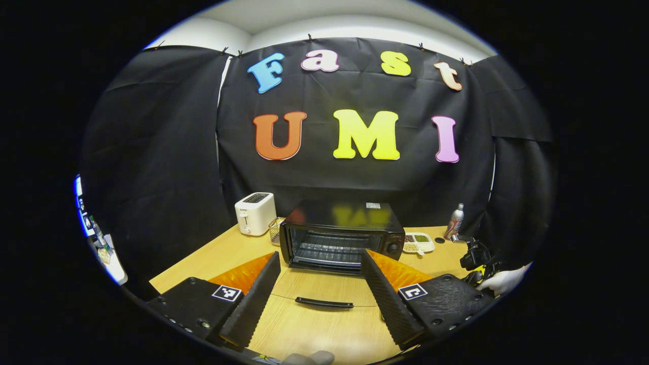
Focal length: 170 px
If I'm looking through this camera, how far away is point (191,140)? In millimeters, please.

664 millimetres

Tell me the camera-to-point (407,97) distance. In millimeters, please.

709 millimetres

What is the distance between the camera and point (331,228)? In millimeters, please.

416 millimetres

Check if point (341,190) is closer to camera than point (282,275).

Nope

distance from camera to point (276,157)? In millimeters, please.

901 millimetres

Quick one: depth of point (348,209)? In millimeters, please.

538 millimetres

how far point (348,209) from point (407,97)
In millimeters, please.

809 millimetres

